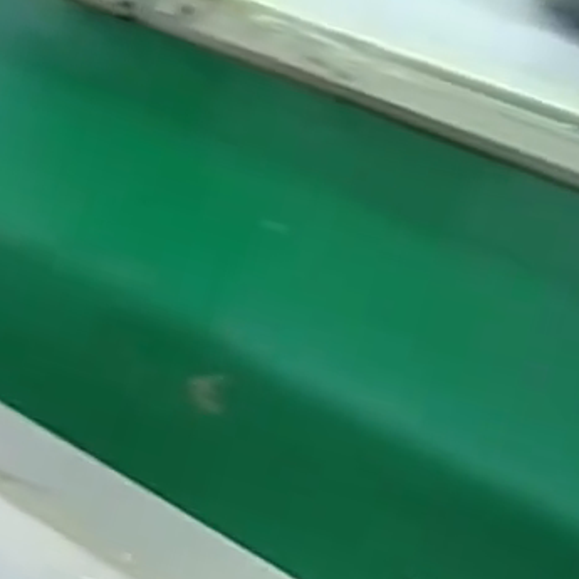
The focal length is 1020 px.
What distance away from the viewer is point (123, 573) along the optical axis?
416 mm

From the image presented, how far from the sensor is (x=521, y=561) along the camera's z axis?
457 mm

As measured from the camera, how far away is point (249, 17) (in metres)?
0.702

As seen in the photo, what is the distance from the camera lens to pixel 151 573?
418mm

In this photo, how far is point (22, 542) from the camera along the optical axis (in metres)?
0.419

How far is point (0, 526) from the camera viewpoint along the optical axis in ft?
1.388

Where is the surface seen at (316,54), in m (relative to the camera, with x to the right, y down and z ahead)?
(0.016, -0.153, 0.677)

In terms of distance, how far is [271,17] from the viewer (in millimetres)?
701

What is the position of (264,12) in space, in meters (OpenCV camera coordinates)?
(-0.019, -0.189, 0.706)

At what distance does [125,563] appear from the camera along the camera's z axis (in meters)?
0.420

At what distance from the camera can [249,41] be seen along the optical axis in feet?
2.238
